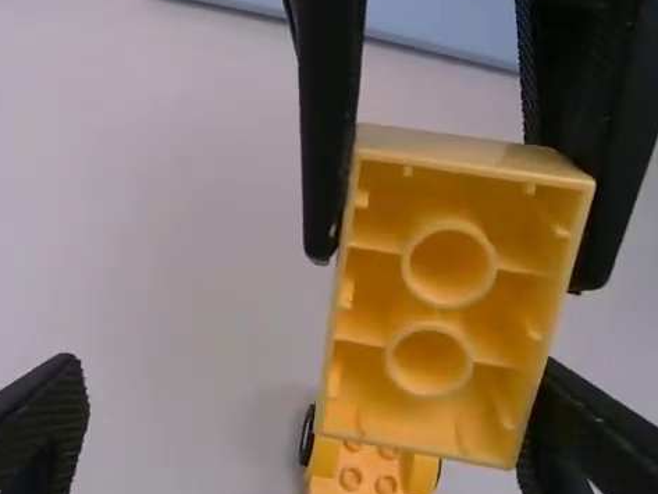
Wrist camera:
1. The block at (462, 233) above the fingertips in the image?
yes
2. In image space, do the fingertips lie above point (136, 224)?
no
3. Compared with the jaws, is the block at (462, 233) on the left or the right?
right
